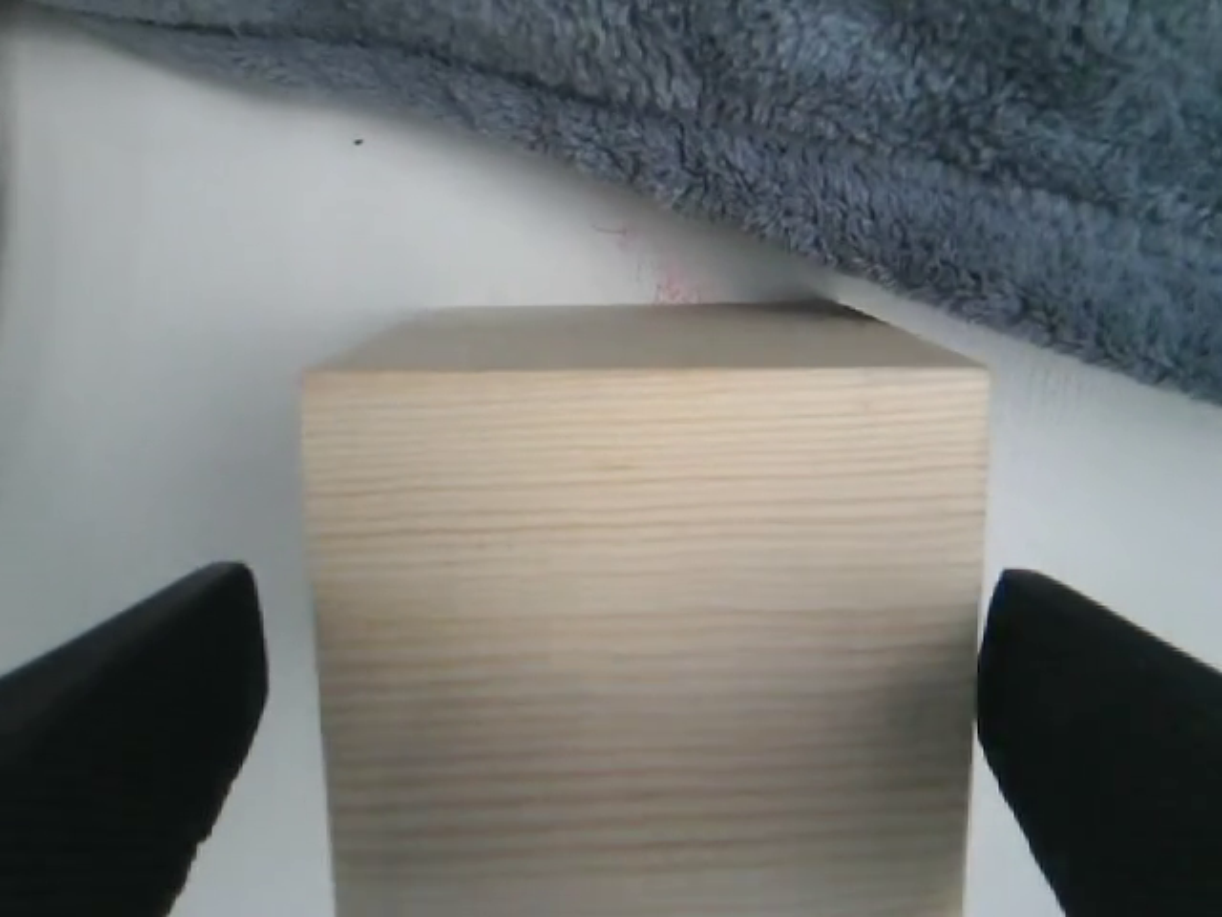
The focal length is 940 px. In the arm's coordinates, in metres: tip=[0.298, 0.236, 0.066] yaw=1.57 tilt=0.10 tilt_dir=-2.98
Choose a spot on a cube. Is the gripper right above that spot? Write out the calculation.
Cube: pixel (646, 614)
Going straight down, the gripper lands at: (622, 686)
Gap right in the picture ~ 0.002 m
Gap up in the picture ~ 0.014 m
Picture right, in the arm's axes = (cos(yaw), sin(yaw)) = (cos(1.57), sin(1.57)) = (0.001, 1.000)
Picture up, in the arm's axes = (-sin(yaw), cos(yaw)) = (-1.000, 0.001)
Move = gap right * picture right + gap up * picture up = 0.002 * (0.001, 1.000) + 0.014 * (-1.000, 0.001) = (-0.014, 0.002) m
New position = tip + move = (0.298, 0.236) + (-0.014, 0.002) = (0.284, 0.238) m
Distance to move = sqrt((-0.014)**2 + 0.002**2) = 0.014 m
Lined up (within 0.02 m)? 0.014 < 0.02, so yes
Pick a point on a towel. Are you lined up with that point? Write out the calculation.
Towel: pixel (862, 136)
Going straight down, the gripper lands at: (622, 686)
Gap right in the picture ~ 0.032 m
Gap up in the picture ~ 0.069 m
Picture right, in the arm's axes = (cos(yaw), sin(yaw)) = (cos(1.57), sin(1.57)) = (0.001, 1.000)
Picture up, in the arm's axes = (-sin(yaw), cos(yaw)) = (-1.000, 0.001)
Move = gap right * picture right + gap up * picture up = 0.032 * (0.001, 1.000) + 0.069 * (-1.000, 0.001) = (-0.069, 0.032) m
New position = tip + move = (0.298, 0.236) + (-0.069, 0.032) = (0.229, 0.268) m
Distance to move = sqrt((-0.069)**2 + 0.032**2) = 0.076 m
Lined up (within 0.02 m)? 0.076 >= 0.02, so no
